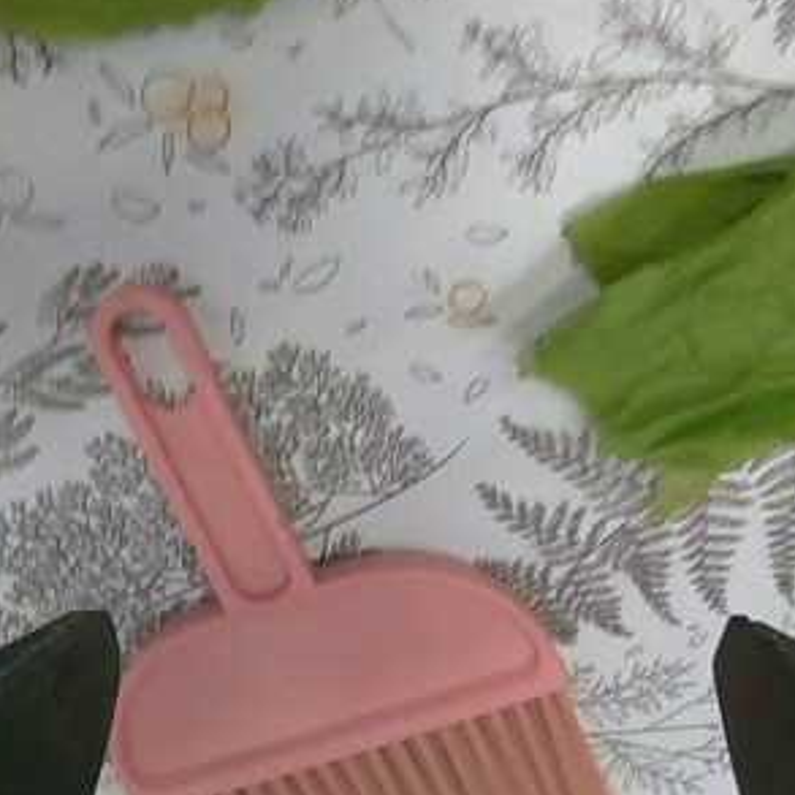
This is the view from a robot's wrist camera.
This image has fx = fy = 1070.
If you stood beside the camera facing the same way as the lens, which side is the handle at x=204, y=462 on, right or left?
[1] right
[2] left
2
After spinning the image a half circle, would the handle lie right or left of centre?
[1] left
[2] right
2
